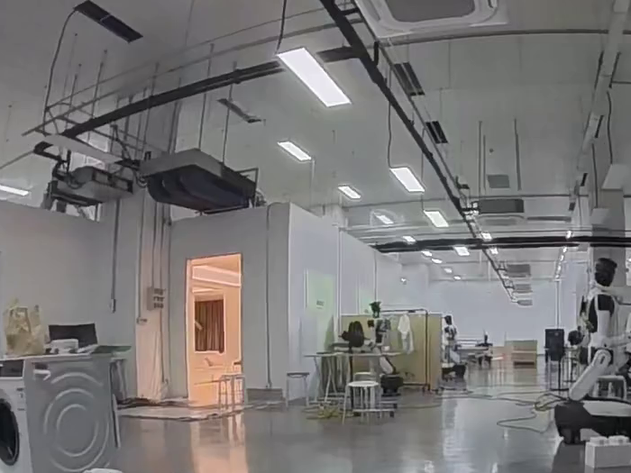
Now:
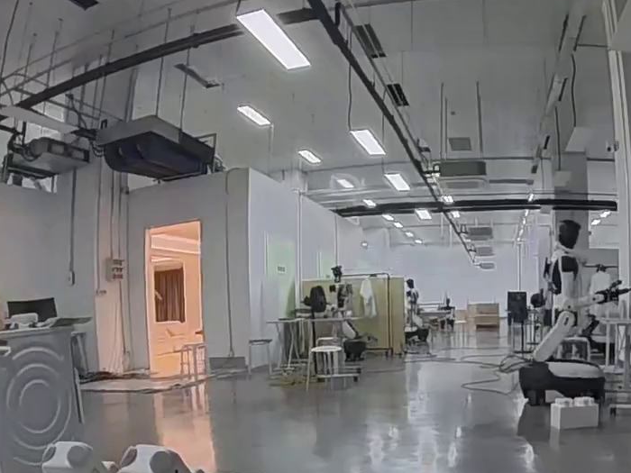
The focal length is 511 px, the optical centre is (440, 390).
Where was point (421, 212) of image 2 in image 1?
[460, 248]
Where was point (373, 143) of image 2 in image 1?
[412, 181]
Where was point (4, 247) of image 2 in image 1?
[47, 271]
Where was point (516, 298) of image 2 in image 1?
[553, 335]
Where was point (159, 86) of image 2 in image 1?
[201, 119]
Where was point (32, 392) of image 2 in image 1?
[70, 416]
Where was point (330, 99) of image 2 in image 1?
[369, 136]
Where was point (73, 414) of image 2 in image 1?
[110, 439]
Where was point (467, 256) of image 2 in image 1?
[505, 293]
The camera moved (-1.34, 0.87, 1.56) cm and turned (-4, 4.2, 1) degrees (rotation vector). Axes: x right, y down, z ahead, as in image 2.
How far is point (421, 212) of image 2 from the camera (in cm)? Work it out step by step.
In image 1: (460, 248)
Lens distortion: too large to triangulate
Estimated depth: about 710.0 cm
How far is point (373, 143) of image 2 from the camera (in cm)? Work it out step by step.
In image 1: (412, 181)
Lens distortion: too large to triangulate
Estimated depth: about 700.2 cm
